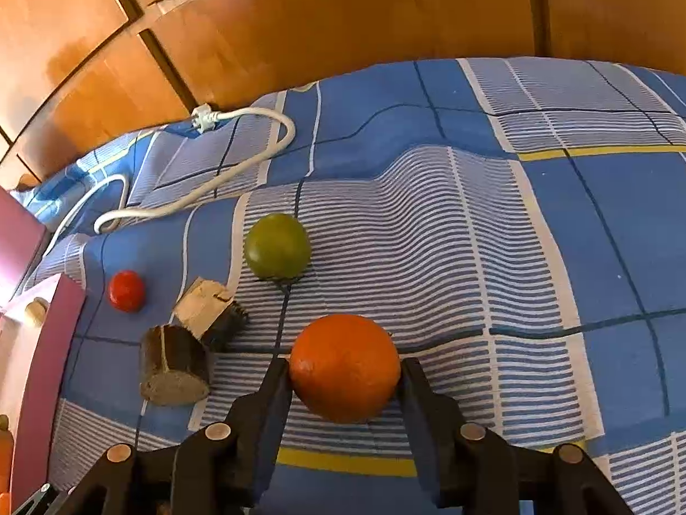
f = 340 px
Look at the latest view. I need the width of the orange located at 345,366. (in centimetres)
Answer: about 3.7cm
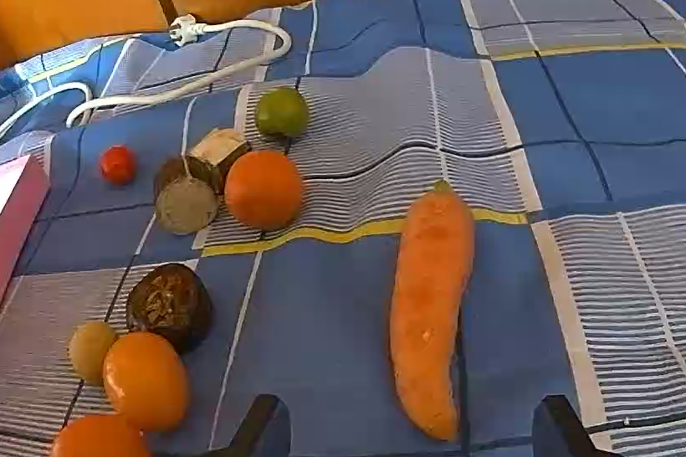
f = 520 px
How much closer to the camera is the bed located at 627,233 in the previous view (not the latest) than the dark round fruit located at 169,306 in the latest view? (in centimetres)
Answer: 7.4cm
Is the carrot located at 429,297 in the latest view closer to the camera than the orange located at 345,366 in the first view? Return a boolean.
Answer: false
